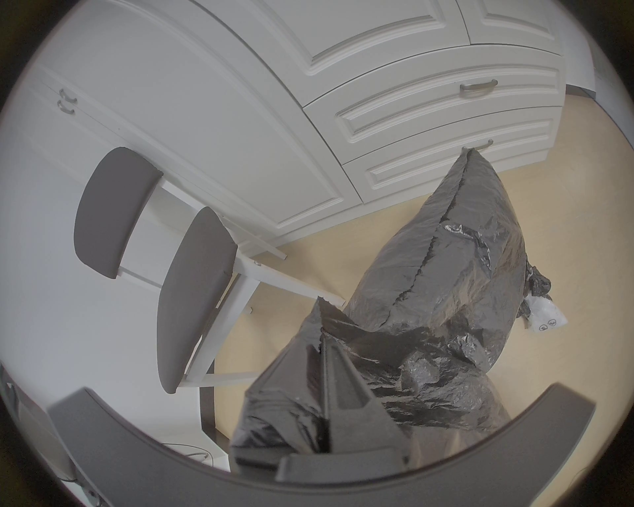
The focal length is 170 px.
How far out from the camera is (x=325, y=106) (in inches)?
11.39

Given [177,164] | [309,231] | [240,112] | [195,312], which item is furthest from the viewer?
[309,231]

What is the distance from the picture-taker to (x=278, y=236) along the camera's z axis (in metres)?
0.764

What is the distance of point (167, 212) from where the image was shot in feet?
1.800

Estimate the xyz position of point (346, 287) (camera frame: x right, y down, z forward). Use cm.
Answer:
(10.4, 11.4, 58.6)

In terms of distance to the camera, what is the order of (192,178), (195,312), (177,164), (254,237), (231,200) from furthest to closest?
(254,237), (231,200), (192,178), (177,164), (195,312)

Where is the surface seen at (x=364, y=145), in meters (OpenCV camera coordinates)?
(0.121, -0.271, 0.375)

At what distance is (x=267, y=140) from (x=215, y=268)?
32.2 cm

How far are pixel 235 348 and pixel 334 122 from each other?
1018 millimetres

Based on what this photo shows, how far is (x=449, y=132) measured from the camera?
12.09 inches

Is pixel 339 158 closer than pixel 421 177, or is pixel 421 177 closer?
pixel 339 158

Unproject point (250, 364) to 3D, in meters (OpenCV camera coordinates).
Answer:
(-0.309, 0.518, 0.684)

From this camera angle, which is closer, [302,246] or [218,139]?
[218,139]

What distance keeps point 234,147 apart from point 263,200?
207 millimetres

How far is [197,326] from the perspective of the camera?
0.223 m

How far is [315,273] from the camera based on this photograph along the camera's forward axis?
2.233ft

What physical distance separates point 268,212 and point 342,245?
307mm

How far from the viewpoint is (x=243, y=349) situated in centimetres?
74.2

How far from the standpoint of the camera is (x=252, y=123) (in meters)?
0.314

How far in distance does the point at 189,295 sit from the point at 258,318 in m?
0.552

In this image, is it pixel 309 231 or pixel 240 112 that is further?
pixel 309 231

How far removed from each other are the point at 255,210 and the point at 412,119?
553 mm

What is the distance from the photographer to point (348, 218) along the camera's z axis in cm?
66.3
